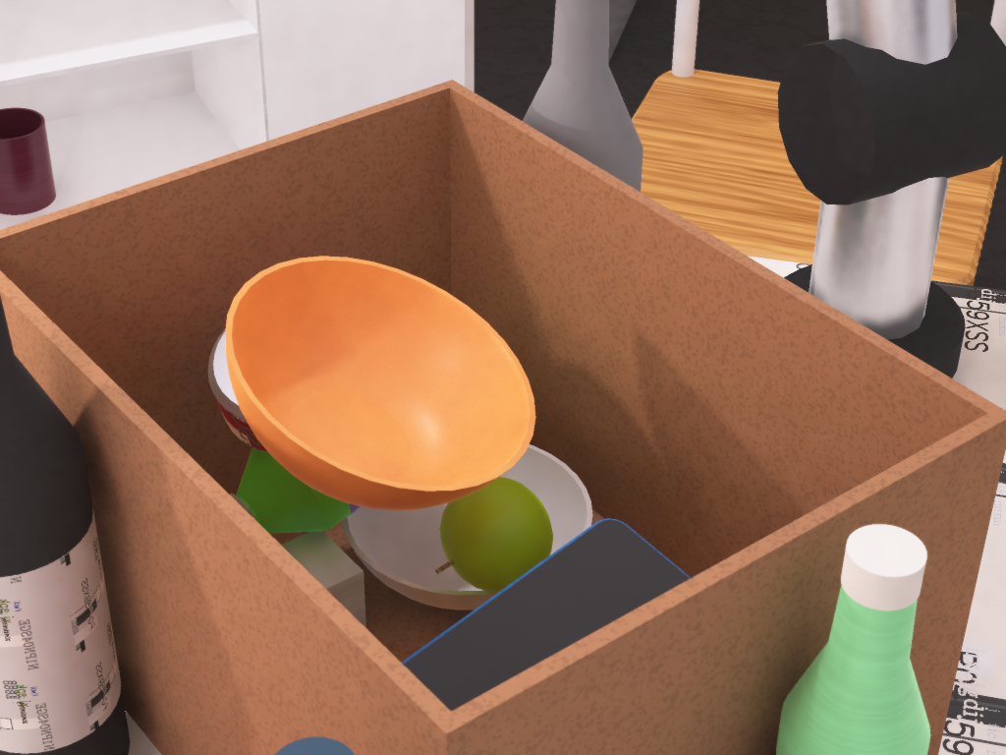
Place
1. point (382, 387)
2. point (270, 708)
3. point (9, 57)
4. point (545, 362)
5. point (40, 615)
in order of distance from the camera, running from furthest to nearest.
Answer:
point (9, 57), point (545, 362), point (382, 387), point (40, 615), point (270, 708)

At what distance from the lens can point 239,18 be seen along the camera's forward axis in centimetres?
204.4

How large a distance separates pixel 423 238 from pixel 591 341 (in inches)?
5.20

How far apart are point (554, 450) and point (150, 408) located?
238mm

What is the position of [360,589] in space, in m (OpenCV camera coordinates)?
(-0.075, 0.111, 0.937)

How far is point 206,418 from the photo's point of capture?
100.8 cm

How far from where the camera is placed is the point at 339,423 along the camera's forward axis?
0.87 meters

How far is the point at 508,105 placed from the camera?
3199 millimetres

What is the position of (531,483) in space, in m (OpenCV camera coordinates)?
(0.017, 0.061, 1.027)

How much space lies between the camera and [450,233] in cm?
106.0

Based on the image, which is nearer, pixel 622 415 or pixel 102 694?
pixel 102 694

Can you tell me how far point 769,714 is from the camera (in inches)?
29.44

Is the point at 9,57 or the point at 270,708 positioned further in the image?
the point at 9,57

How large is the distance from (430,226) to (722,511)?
9.80 inches

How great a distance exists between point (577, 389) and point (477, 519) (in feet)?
0.47

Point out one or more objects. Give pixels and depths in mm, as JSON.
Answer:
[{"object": "bowl", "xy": [375, 383], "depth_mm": 899}]

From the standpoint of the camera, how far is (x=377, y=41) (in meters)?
1.89

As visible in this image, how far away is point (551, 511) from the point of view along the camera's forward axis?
3.325 feet
